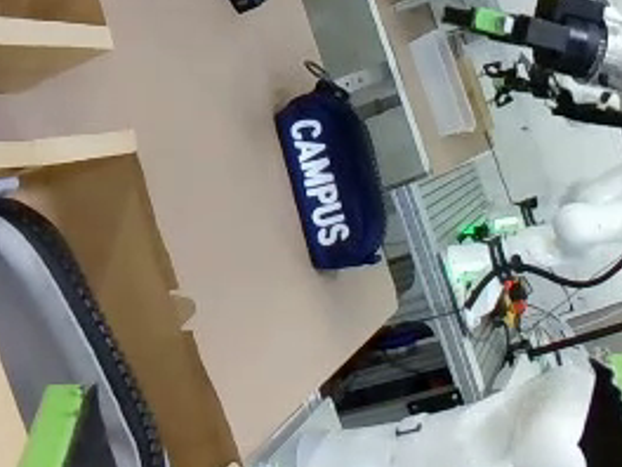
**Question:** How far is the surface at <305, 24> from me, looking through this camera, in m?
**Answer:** 1.184 m

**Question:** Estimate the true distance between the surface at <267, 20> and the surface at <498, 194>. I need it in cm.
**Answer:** 191.0 cm

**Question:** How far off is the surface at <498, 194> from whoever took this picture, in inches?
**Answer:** 112.1 in

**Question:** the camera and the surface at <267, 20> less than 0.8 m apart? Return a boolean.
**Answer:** False

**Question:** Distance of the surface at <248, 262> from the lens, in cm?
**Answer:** 83.8 cm

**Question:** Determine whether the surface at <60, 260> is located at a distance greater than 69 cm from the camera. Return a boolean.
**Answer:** False

